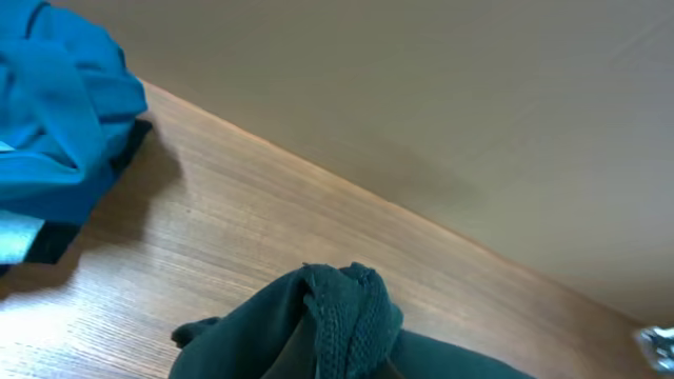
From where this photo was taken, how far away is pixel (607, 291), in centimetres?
70.4

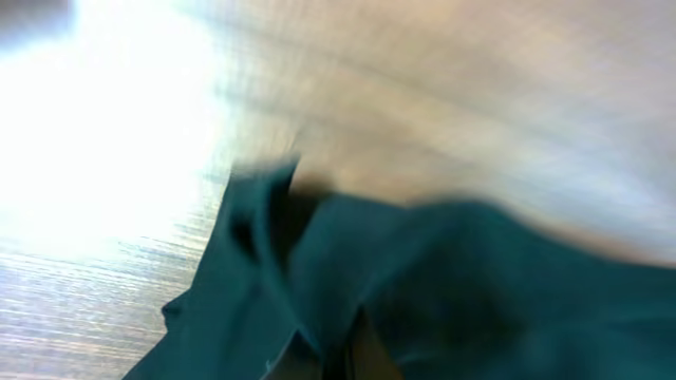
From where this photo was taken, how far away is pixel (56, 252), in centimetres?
19.4

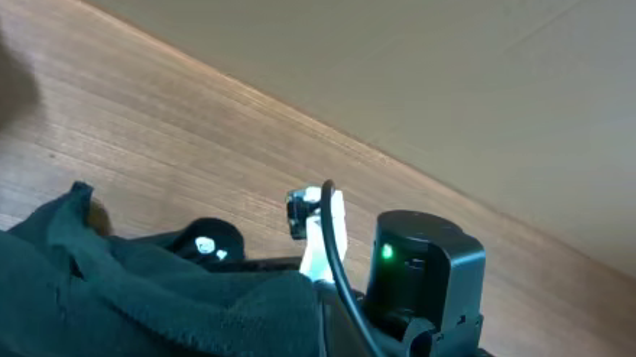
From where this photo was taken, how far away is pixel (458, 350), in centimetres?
30.6

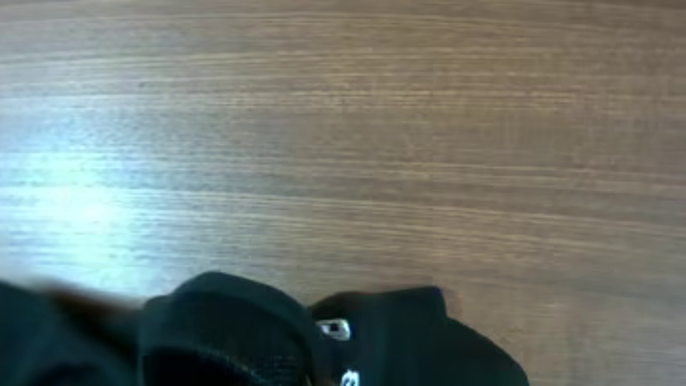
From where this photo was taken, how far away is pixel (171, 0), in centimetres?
41.0

